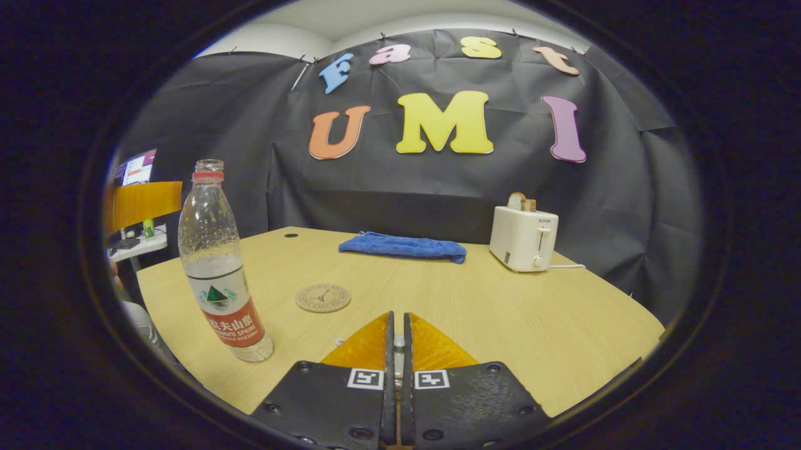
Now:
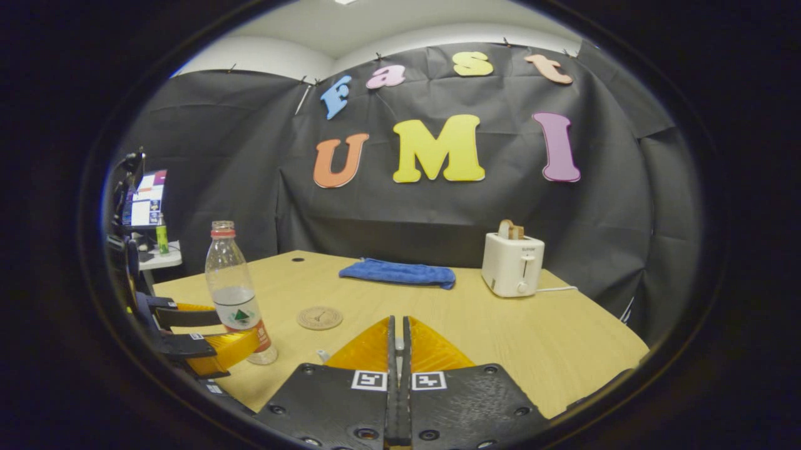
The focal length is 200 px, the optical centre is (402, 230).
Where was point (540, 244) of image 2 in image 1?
[555, 217]
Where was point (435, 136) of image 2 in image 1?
[442, 109]
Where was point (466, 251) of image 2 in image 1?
[472, 226]
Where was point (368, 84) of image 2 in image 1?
[371, 60]
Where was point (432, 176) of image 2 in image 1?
[438, 147]
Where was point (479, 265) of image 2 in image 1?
[486, 240]
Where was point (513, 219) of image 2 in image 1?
[523, 192]
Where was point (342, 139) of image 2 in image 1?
[341, 111]
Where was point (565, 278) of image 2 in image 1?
[571, 257]
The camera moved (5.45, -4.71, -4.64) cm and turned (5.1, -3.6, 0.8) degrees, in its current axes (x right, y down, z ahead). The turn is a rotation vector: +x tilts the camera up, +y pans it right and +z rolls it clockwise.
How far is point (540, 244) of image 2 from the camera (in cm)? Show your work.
Match in image 1: (555, 217)
Lens distortion: too large to triangulate
Depth by eye ≈ 40.1 cm
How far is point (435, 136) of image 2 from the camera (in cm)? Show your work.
Match in image 1: (442, 109)
Lens distortion: too large to triangulate
Depth by eye ≈ 69.6 cm
